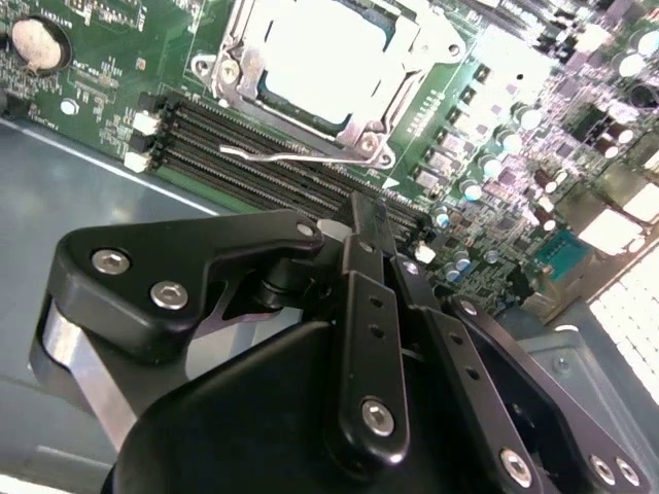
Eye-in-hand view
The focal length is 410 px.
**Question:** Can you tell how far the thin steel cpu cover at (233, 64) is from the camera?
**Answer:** 6.8 inches

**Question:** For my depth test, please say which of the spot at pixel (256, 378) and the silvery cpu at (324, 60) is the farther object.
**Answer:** the silvery cpu at (324, 60)

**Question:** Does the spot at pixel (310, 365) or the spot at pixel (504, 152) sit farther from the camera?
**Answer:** the spot at pixel (504, 152)

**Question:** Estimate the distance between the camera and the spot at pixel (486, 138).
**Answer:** 7.5 inches

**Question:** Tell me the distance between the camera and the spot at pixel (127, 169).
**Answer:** 8.1 inches

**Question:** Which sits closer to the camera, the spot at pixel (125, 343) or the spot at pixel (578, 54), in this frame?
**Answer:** the spot at pixel (125, 343)

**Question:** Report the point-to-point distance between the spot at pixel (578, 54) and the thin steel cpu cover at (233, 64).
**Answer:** 5.4 inches

